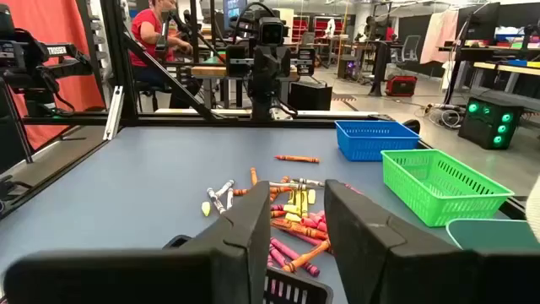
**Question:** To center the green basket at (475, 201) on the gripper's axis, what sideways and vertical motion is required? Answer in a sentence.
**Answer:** The in-plane displacement from the gripper axis to the green basket at (475, 201) amounts to 26.2 cm to the right and 13.3 cm down.

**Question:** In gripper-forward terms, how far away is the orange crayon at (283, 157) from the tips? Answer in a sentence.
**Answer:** The along-axis distance from the fingertips to the orange crayon at (283, 157) works out to 41.5 cm.

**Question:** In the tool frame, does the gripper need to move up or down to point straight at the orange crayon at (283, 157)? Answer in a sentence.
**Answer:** To aim directly at the orange crayon at (283, 157), the end effector must shift, in its own frame, down.

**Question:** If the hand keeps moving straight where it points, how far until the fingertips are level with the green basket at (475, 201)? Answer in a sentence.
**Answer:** The axial distance from the jaws to the green basket at (475, 201) is 21.7 cm.

